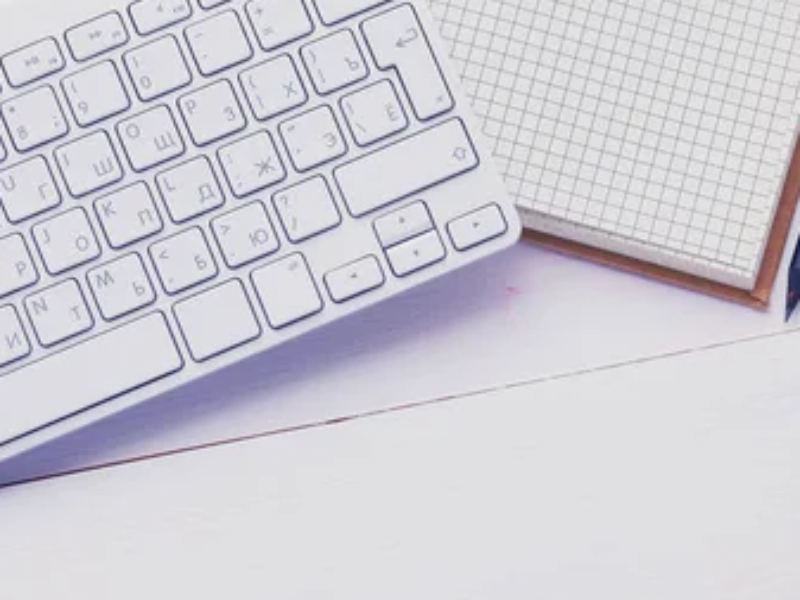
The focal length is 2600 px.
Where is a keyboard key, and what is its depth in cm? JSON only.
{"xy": [407, 167], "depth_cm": 74.9}
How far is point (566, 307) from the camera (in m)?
0.78
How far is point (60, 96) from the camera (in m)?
0.75
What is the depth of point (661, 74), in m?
0.78
